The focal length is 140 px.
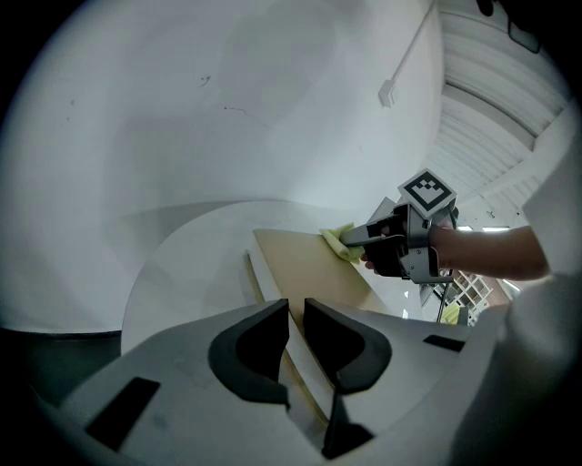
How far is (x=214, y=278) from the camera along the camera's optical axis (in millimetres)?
146

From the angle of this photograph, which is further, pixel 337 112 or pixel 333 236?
pixel 337 112

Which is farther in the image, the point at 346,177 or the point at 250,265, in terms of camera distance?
the point at 346,177

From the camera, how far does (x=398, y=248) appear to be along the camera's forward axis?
7.57 inches

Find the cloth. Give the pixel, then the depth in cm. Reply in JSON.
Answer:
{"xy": [338, 246], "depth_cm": 22.9}

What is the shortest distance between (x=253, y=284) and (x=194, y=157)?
27.0 cm

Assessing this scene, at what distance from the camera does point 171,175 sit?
0.21 m

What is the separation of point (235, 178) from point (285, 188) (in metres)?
0.17

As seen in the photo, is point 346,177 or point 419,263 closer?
point 419,263

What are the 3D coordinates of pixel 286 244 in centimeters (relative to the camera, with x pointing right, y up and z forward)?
(-0.8, -1.6, 17.5)

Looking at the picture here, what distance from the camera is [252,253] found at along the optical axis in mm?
169

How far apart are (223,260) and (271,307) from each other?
112 millimetres

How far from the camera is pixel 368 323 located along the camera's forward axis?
2.40 inches

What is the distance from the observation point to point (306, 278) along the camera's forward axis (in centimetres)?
14.9

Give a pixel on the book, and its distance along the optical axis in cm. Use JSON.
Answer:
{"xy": [309, 269], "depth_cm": 15.9}

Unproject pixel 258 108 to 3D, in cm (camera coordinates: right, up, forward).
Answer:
(-7.3, 26.4, 23.1)

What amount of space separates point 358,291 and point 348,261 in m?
0.07

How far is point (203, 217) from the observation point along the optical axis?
0.692ft

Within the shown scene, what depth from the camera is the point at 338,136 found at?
0.40 metres
